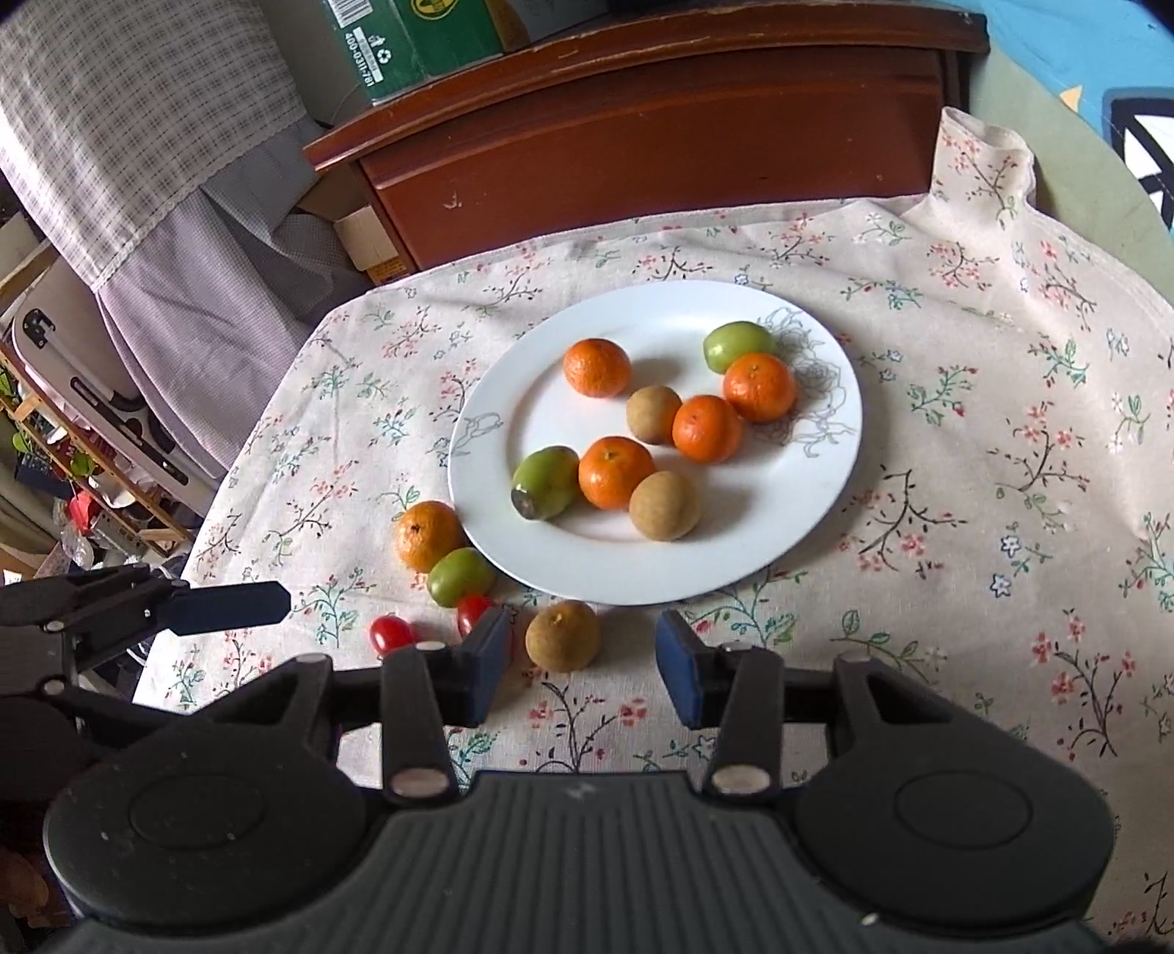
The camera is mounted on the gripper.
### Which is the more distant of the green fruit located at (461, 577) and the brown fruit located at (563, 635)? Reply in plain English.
Measured from the camera, the farther of the green fruit located at (461, 577) and the brown fruit located at (563, 635) is the green fruit.

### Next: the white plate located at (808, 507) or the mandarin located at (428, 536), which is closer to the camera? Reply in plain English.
In this photo, of the white plate located at (808, 507) and the mandarin located at (428, 536), the one closer to the camera is the white plate.

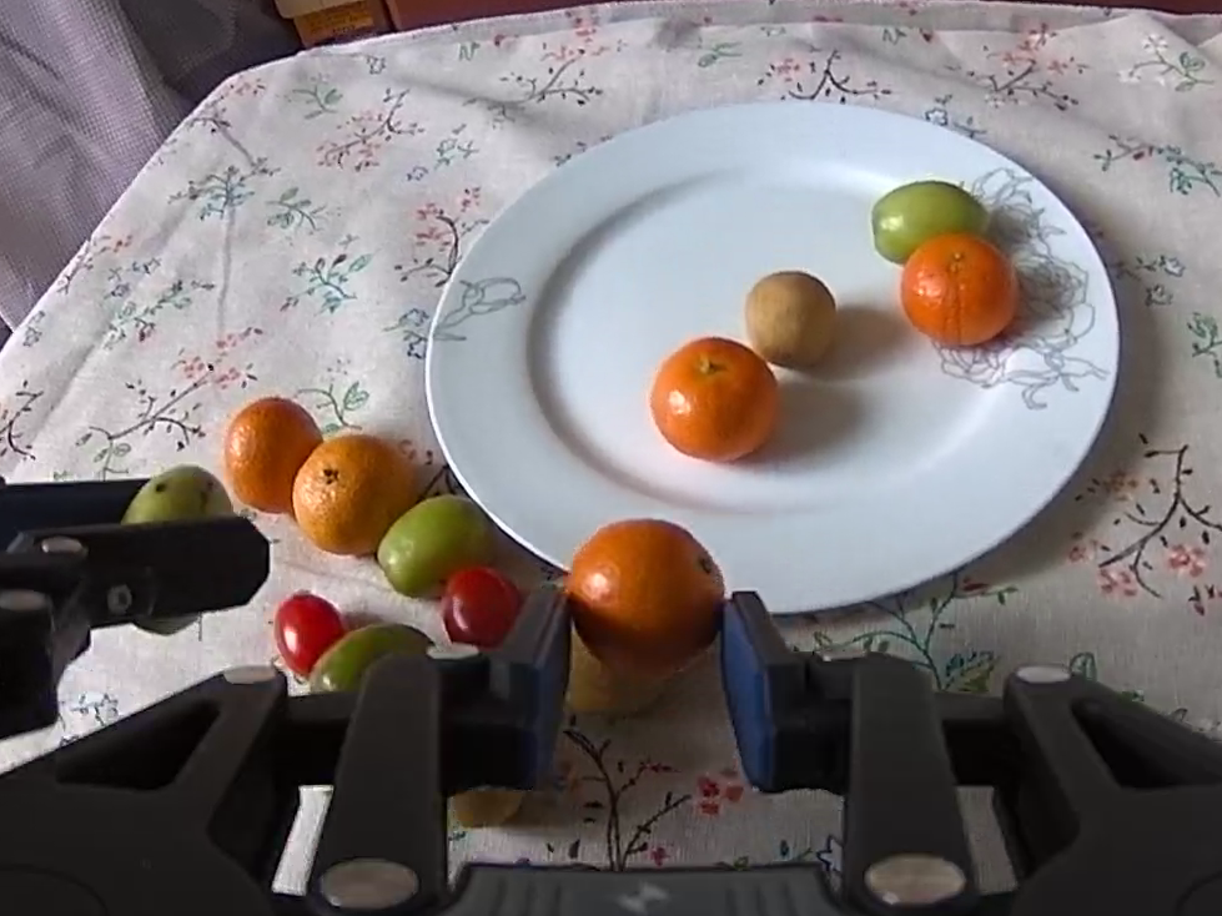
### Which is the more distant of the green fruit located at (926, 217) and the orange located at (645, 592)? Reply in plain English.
Measured from the camera, the farther of the green fruit located at (926, 217) and the orange located at (645, 592) is the green fruit.

